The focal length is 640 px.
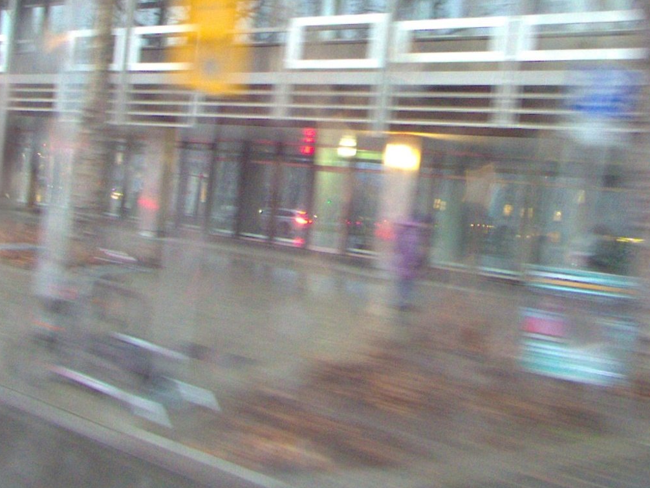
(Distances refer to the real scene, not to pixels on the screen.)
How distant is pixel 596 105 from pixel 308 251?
526 inches

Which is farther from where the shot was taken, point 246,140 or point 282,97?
point 246,140

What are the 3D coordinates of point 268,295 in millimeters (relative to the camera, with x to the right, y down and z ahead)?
(-940, 819, 10492)

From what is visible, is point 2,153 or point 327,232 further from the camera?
point 2,153

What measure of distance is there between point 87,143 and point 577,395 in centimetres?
917

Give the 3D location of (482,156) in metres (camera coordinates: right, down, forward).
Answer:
(4.04, -2.15, 16.64)

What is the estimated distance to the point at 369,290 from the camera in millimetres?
12421

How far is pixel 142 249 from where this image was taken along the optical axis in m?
12.2

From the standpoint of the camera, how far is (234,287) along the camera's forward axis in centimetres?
1097

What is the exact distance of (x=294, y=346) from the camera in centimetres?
731

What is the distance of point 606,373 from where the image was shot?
5.43m

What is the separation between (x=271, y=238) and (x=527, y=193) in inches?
311

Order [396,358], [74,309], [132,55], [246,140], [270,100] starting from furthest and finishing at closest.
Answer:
[246,140] > [270,100] > [396,358] > [74,309] > [132,55]

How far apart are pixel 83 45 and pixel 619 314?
17.8 feet

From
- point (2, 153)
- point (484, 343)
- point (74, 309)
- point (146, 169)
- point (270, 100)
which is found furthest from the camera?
point (2, 153)

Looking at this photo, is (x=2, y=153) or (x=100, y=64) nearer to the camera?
(x=100, y=64)

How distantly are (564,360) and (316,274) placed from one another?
8973mm

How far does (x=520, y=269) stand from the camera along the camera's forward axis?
16.2 metres

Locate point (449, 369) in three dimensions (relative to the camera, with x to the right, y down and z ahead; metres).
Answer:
(1.32, 1.29, 6.93)

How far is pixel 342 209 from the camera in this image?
2085cm

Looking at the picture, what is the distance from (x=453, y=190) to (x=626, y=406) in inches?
467

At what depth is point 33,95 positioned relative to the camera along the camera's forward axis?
19.9 m

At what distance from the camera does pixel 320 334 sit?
8036mm
